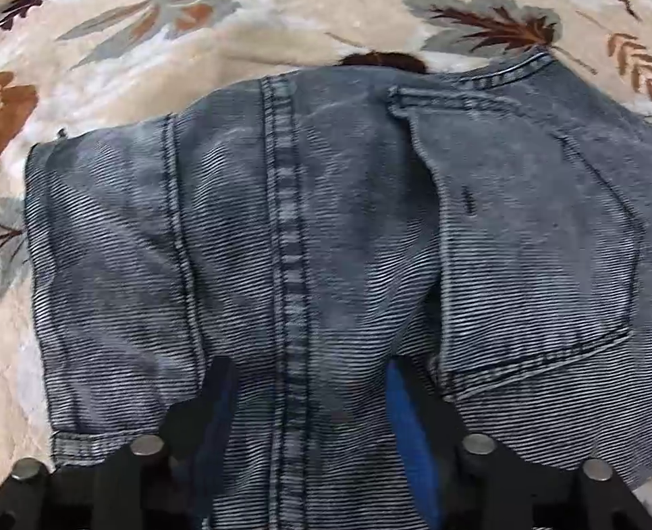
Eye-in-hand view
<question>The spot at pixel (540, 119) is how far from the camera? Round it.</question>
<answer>around 0.18m</answer>
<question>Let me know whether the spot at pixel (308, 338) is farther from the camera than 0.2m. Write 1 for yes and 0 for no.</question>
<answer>0</answer>
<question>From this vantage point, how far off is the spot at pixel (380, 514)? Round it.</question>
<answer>around 0.11m</answer>
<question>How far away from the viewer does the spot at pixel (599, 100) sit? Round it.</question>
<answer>around 0.20m</answer>
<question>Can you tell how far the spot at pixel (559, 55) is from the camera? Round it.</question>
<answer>around 0.25m</answer>
